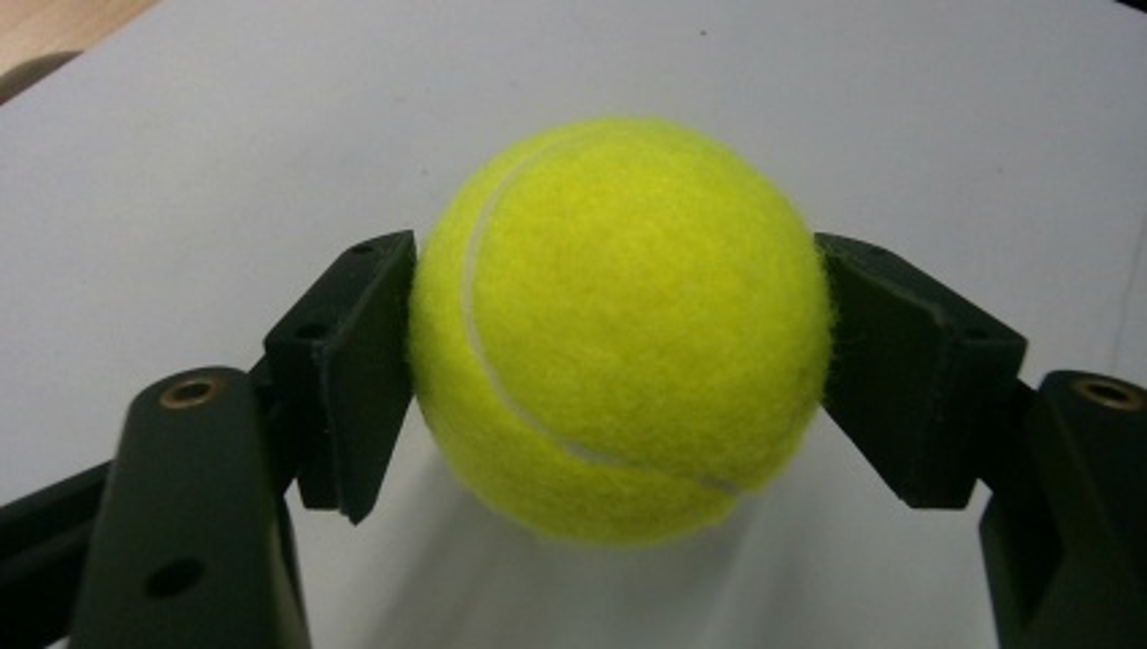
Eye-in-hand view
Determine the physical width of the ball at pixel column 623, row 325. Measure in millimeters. The real width of the ball at pixel column 623, row 325 is roughly 68mm.
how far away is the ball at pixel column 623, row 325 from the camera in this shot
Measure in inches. The ball at pixel column 623, row 325 has a depth from the camera of 3.2in.
